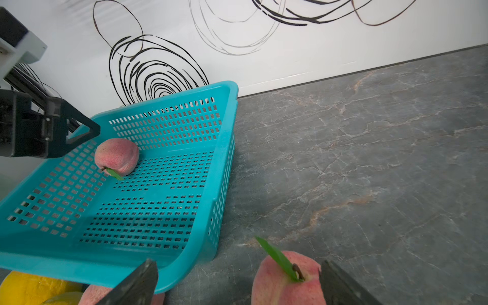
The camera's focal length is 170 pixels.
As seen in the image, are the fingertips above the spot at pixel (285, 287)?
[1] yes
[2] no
[1] yes
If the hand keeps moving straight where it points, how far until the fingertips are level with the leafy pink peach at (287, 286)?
0.9 centimetres
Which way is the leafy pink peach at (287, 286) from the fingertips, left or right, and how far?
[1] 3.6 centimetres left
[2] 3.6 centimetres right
[2] 3.6 centimetres right
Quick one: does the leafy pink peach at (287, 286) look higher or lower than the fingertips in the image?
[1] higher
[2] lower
[2] lower
